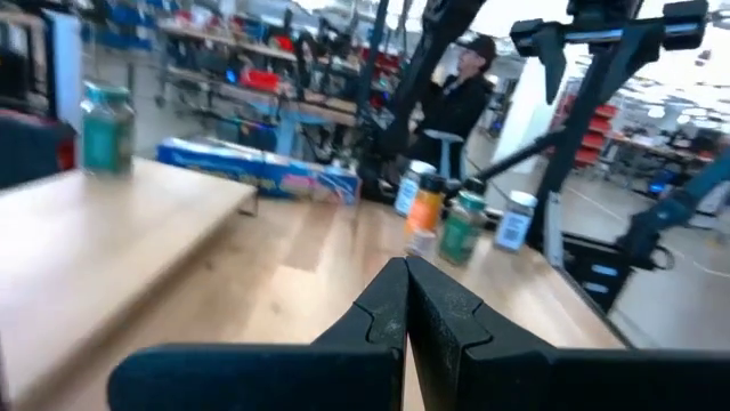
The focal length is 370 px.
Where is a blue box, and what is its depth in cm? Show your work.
Location: (290, 178)
Edge pixels: (157, 148), (358, 194)
Size in pixels = sqrt((358 - 157)**2 + (194 - 148)**2) = 206 px
Real size ~ 34.9 cm
Depth = focal length * real size / size in pixels = 370 * 34.9 / 206 = 62.7 cm
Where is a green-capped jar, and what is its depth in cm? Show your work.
Location: (107, 125)
Edge pixels: (106, 174), (108, 86)
Size in pixels = sqrt((108 - 106)**2 + (174 - 86)**2) = 88 px
Real size ~ 10.3 cm
Depth = focal length * real size / size in pixels = 370 * 10.3 / 88 = 43.3 cm
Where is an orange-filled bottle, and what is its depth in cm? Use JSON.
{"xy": [424, 215], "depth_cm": 60.9}
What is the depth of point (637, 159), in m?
3.95
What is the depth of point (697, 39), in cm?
35.3
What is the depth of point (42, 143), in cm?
194.6
